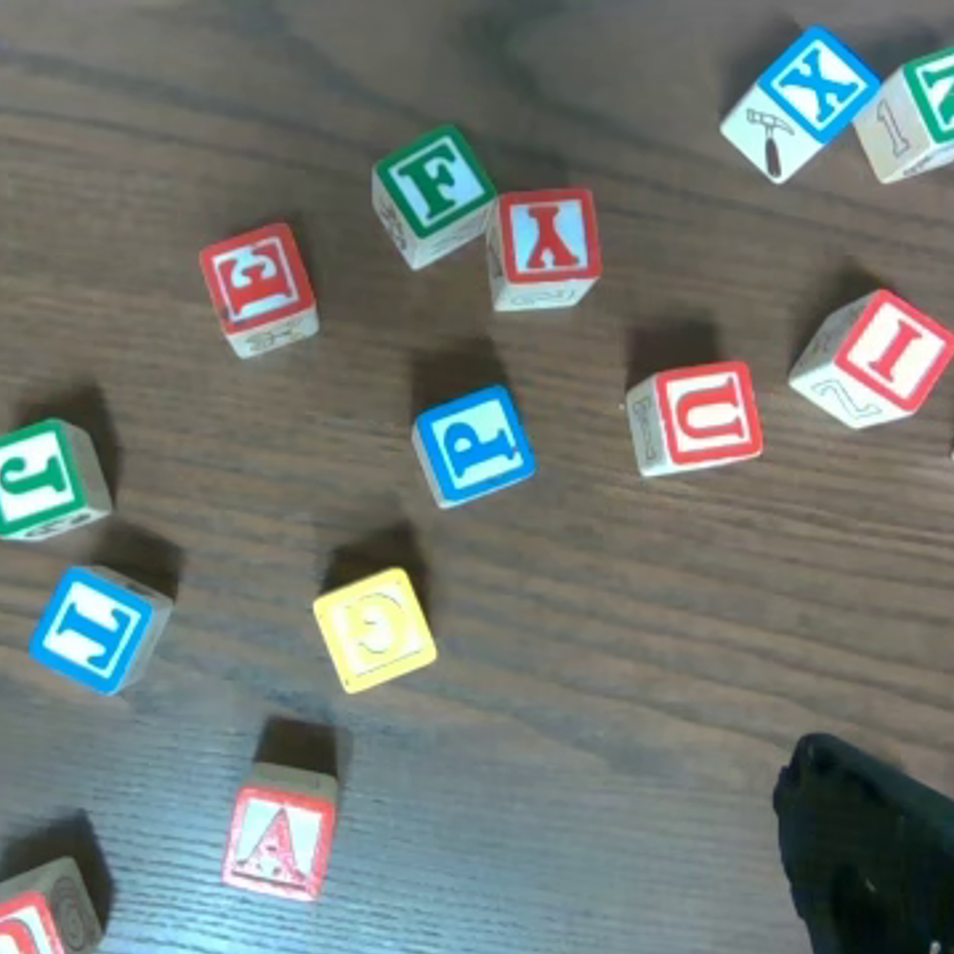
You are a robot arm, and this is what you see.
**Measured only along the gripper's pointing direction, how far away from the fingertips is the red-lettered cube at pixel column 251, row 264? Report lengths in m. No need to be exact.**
0.20 m

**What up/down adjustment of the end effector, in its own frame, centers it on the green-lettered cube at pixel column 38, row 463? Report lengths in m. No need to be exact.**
0.04 m down

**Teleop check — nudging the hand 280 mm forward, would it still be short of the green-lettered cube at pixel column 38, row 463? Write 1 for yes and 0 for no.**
0

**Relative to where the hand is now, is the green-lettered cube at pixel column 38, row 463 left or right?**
left

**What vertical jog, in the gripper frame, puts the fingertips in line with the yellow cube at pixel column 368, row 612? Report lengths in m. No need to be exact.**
0.08 m down

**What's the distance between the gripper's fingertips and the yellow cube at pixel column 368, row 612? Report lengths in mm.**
167 mm

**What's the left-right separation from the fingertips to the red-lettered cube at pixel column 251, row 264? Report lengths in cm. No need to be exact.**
3 cm to the left

